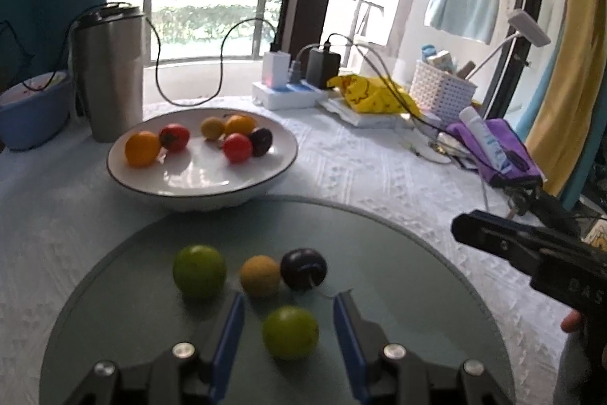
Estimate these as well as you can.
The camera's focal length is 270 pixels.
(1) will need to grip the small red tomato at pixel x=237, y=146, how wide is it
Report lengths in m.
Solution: 0.026 m.
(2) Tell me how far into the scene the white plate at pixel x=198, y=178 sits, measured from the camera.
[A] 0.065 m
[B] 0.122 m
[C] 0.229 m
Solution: C
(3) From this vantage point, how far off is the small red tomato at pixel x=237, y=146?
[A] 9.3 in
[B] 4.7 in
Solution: A
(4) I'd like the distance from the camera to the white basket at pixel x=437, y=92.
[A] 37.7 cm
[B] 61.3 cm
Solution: A
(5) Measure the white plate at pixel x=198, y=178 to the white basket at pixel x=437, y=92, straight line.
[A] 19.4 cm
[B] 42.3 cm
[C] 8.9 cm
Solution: B
